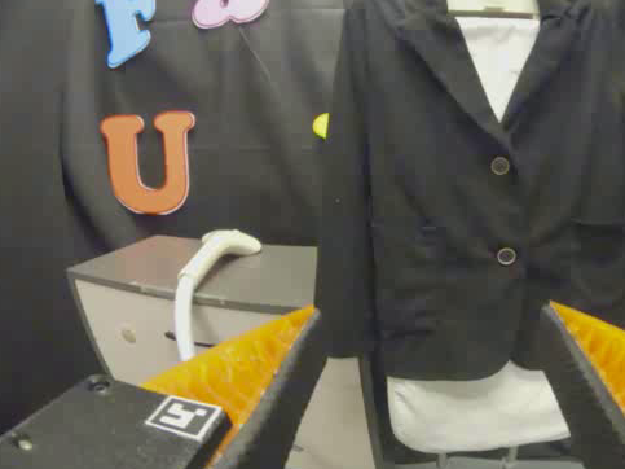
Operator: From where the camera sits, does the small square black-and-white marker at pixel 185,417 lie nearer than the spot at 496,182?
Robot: Yes
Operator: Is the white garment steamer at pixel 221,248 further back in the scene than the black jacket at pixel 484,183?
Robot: Yes
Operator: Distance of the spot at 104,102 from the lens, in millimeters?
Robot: Its depth is about 1008 mm.
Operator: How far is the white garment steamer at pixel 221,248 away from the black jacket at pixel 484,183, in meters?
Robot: That's roughly 0.482 m.
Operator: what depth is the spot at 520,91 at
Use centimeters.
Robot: 43.0 cm from the camera.
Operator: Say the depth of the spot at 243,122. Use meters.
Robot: About 0.962 m.
